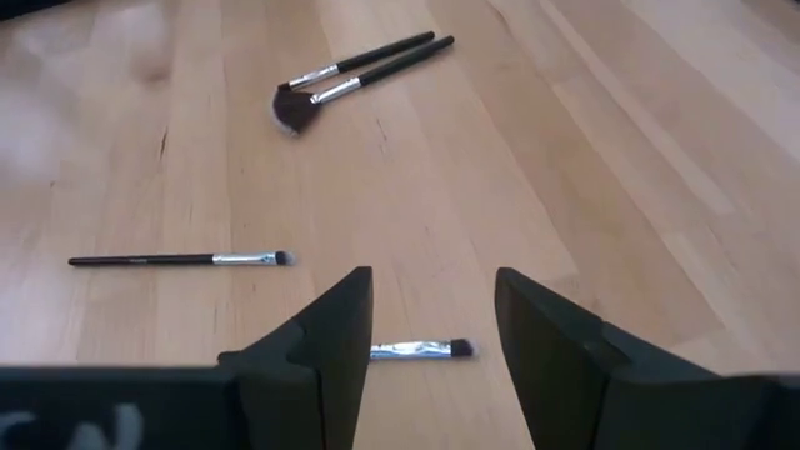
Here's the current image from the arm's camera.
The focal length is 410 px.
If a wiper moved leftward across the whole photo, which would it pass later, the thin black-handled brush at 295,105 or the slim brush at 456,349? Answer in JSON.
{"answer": "the thin black-handled brush"}
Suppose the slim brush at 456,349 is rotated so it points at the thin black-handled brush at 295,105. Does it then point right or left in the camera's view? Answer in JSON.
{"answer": "left"}
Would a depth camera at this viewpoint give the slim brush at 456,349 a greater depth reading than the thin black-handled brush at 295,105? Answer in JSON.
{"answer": "no"}
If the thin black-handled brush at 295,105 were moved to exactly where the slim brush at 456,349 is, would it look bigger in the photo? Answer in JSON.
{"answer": "yes"}
